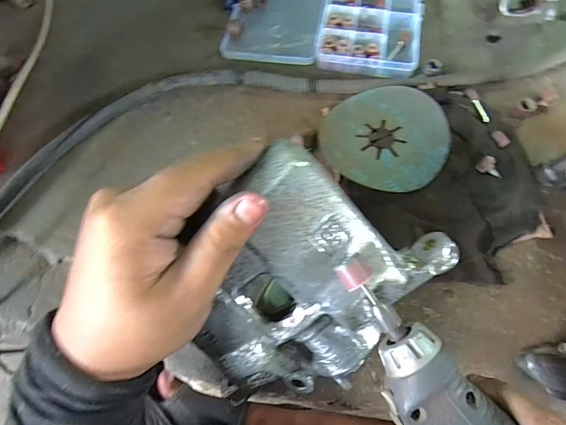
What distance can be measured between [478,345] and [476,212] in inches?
4.01

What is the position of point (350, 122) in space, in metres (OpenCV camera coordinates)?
(0.064, -0.084, 0.323)

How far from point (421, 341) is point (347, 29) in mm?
313

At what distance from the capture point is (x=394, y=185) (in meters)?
0.29

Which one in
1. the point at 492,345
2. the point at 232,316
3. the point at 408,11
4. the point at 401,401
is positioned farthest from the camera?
the point at 408,11

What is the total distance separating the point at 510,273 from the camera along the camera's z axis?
0.895 ft

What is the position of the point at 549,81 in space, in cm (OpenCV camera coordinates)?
(26.3, -12.9, 34.1)

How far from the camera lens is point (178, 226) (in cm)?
14.6

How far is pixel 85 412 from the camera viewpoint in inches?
5.73

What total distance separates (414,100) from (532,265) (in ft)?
0.55

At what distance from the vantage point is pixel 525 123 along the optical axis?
12.86 inches

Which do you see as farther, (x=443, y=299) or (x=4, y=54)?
(x=4, y=54)

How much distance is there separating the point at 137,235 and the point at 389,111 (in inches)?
10.27

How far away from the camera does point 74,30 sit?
0.38m

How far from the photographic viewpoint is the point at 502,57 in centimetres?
35.2

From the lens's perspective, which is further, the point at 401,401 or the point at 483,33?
the point at 483,33

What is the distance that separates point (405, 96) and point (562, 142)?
0.15 meters

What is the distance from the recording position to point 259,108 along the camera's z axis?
0.34 meters

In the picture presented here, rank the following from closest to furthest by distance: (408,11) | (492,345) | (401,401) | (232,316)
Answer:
(401,401) → (232,316) → (492,345) → (408,11)

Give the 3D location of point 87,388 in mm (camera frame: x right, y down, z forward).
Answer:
(-82, 74, 145)

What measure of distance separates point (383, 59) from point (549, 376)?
0.29 metres

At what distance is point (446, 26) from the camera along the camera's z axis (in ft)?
1.22

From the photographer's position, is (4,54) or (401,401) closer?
(401,401)
